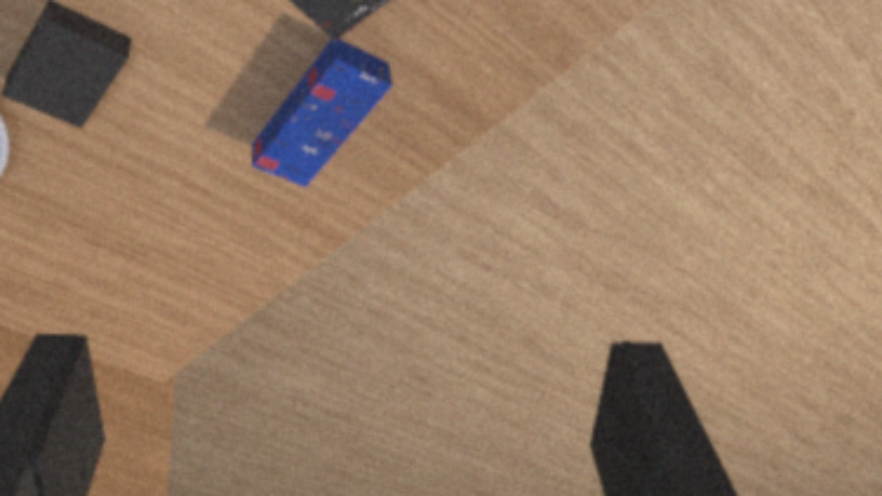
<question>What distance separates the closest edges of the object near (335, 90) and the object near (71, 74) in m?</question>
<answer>0.100</answer>
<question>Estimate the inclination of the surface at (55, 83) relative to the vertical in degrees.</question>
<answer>90</answer>
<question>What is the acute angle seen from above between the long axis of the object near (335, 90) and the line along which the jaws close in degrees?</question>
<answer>58</answer>
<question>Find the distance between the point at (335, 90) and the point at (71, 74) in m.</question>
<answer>0.151</answer>
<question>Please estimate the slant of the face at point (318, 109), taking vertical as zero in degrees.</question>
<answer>89</answer>
